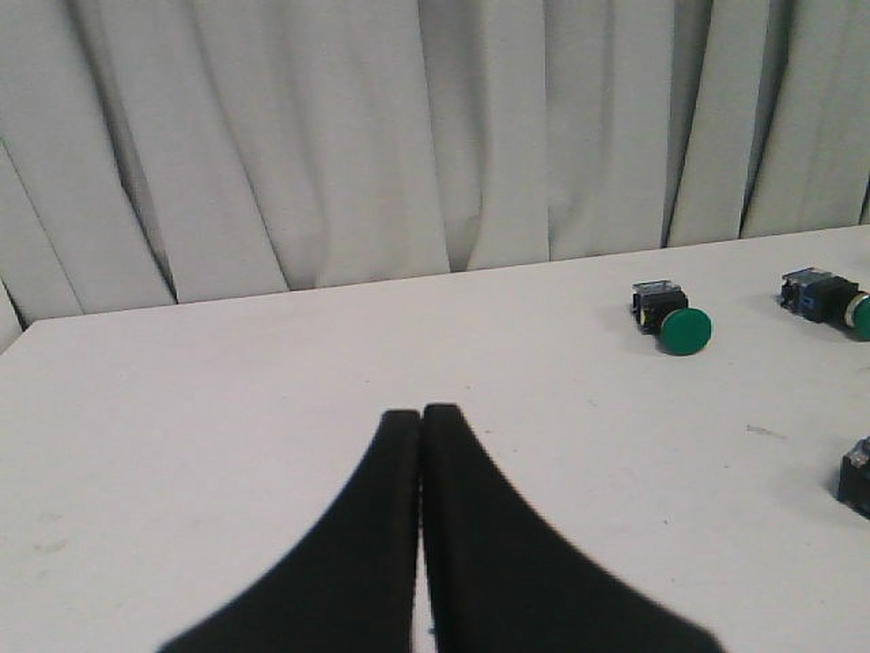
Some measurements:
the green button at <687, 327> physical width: 3.6 centimetres
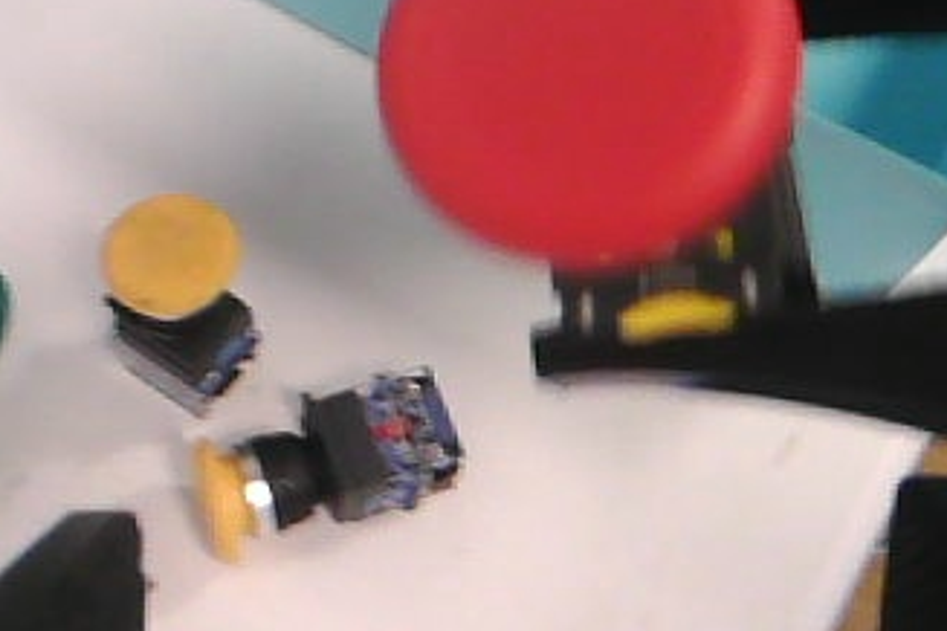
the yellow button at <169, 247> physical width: 3.8 centimetres
